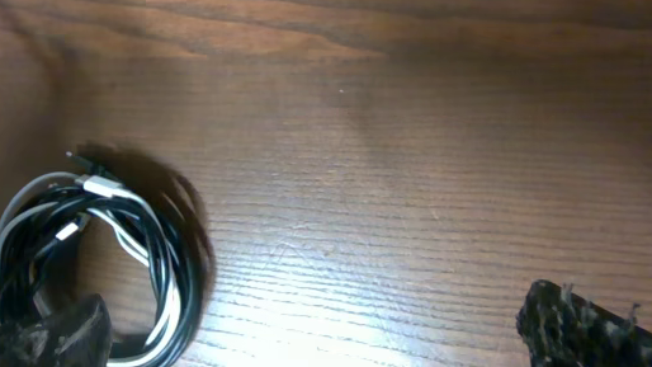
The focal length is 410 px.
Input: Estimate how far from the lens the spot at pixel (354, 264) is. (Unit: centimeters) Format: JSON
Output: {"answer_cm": 22.2}
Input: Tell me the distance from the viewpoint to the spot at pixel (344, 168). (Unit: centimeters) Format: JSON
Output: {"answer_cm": 22.1}
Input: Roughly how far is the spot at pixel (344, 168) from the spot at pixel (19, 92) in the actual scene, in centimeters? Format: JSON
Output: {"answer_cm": 21.2}
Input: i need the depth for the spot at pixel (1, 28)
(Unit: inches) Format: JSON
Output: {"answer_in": 9.8}
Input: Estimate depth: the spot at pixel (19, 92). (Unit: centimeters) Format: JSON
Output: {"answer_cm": 24.9}
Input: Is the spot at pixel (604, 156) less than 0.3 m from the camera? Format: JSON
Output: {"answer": true}
